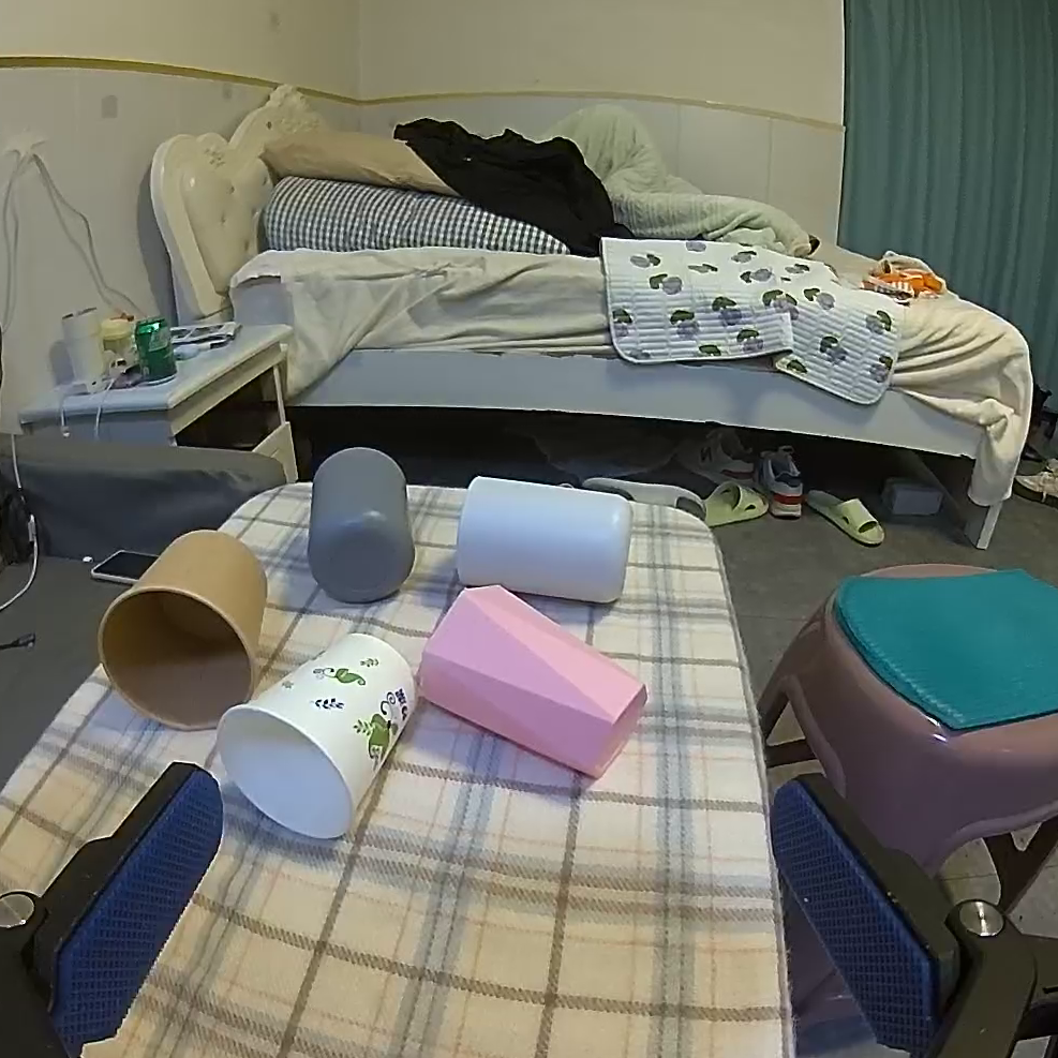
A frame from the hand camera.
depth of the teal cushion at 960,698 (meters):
0.398
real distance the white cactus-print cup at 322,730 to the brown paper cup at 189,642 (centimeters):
18.1
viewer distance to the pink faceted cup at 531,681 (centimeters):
29.6
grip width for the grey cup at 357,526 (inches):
2.6
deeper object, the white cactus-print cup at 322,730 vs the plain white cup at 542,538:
plain white cup
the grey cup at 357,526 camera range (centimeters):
40.0
